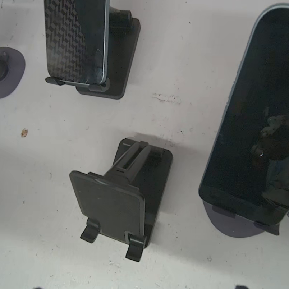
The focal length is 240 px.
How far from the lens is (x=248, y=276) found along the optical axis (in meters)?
0.248

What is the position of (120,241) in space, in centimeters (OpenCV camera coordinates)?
(-2.8, 11.0, 27.5)

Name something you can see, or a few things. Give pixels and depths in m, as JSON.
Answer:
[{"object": "bare black stand", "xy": [109, 201], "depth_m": 0.204}]

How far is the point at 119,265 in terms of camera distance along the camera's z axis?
0.876 ft

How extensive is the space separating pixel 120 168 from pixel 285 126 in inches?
5.43

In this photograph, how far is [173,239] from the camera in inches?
10.59

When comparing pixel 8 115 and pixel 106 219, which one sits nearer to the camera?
pixel 106 219

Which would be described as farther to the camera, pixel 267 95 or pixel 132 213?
pixel 132 213

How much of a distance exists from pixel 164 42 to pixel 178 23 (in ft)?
0.106

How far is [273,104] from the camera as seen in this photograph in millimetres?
157

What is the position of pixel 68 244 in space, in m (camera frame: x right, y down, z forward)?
(-0.094, 0.118, 0.282)

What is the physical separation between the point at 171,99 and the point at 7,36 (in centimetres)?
29.3

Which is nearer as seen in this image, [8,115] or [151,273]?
[151,273]

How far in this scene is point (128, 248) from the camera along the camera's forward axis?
24.4 centimetres

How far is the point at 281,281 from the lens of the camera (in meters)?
0.243

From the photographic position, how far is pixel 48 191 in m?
0.307

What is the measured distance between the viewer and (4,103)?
14.14 inches

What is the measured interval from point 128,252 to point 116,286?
0.053m
